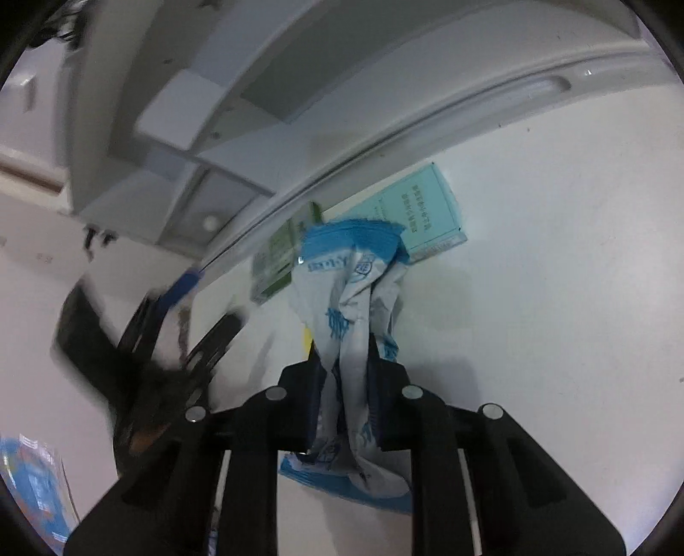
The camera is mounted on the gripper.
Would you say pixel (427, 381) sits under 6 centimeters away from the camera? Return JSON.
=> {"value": false}
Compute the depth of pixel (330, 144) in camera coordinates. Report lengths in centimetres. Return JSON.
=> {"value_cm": 23.7}
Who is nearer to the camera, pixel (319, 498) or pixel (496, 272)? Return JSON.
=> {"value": "pixel (496, 272)"}
